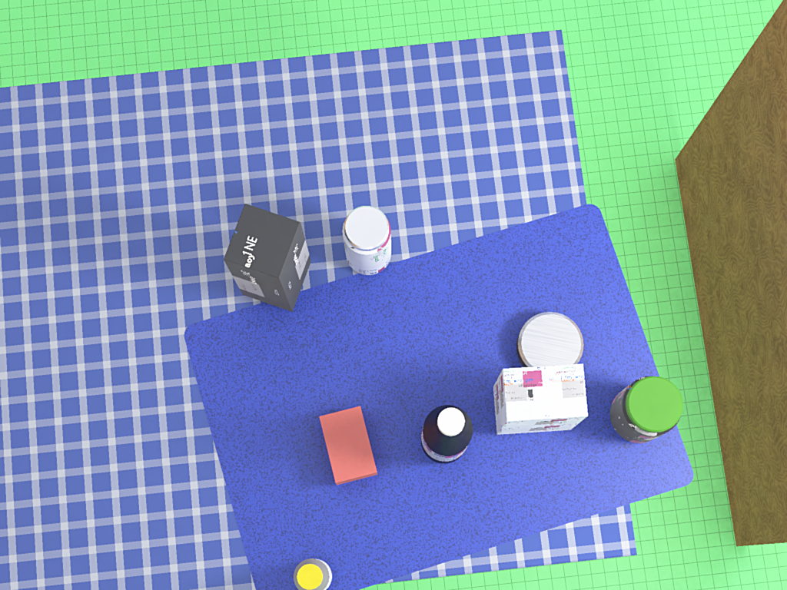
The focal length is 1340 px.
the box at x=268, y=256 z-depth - 1.6m
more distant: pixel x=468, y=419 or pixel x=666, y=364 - Pixel x=666, y=364
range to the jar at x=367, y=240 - 1.6m
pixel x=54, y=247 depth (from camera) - 1.8m
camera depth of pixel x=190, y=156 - 1.8m
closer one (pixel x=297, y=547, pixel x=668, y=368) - Pixel x=297, y=547
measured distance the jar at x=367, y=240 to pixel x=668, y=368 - 1.0m
